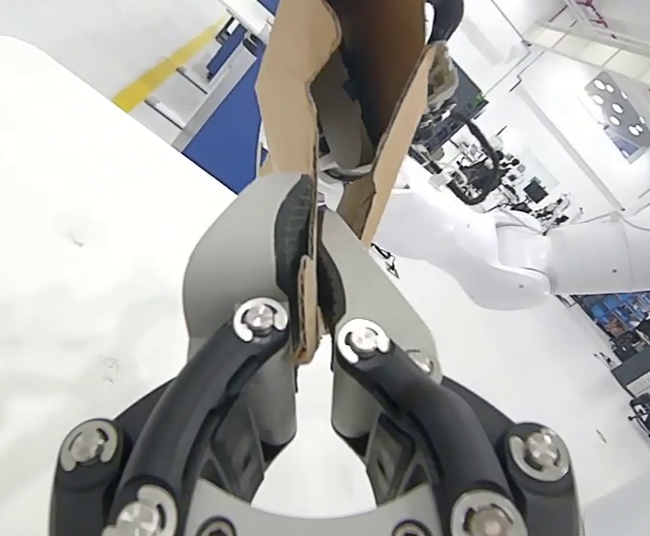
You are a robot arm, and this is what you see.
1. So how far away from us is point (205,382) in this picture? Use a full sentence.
From where the picture was taken, point (205,382) is about 3.2 in away.
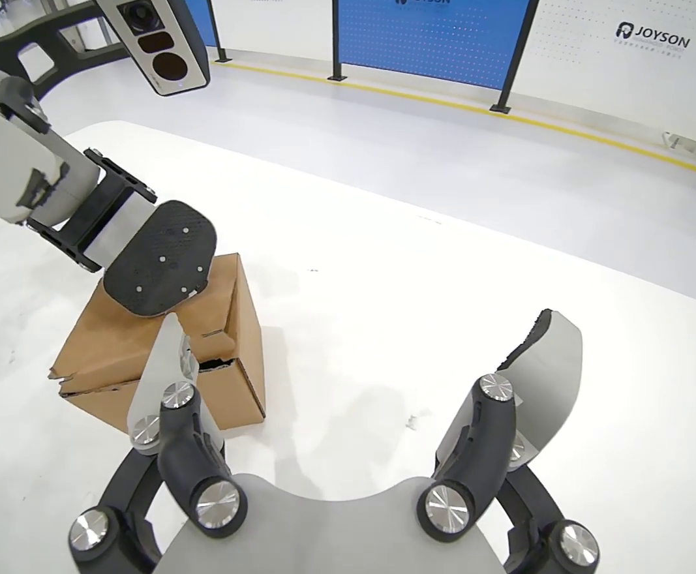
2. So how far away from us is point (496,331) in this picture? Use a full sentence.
From where the picture was taken, point (496,331) is about 10.1 in away.
